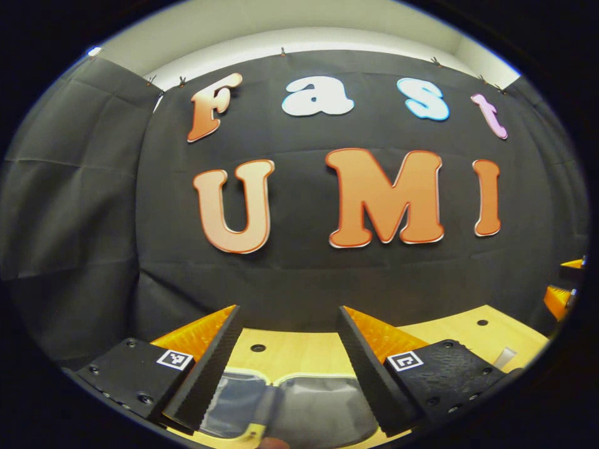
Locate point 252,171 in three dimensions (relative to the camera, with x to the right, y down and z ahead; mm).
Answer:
(-146, -188, 591)

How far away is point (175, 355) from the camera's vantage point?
0.191ft

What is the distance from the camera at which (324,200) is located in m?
0.584

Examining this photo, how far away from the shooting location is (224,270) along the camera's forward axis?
2.159ft

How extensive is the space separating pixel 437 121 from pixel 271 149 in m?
0.623

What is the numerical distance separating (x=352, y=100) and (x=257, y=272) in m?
0.742

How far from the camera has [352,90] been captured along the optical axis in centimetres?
52.9

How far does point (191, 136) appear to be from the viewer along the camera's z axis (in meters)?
0.644

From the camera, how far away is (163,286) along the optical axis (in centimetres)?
66.9

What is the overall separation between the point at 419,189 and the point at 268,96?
0.624 metres

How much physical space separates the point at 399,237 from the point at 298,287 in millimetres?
379

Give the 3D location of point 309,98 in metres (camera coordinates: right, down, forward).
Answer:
(0.041, -0.481, 0.545)

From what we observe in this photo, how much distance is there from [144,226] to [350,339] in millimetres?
908

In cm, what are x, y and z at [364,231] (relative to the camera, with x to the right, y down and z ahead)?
(19.6, 2.2, 58.2)

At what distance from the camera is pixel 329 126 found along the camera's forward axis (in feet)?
1.816

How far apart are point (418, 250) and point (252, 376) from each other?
2.138 feet

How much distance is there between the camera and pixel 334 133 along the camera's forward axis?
0.555 m

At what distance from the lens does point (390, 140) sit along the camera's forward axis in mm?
548
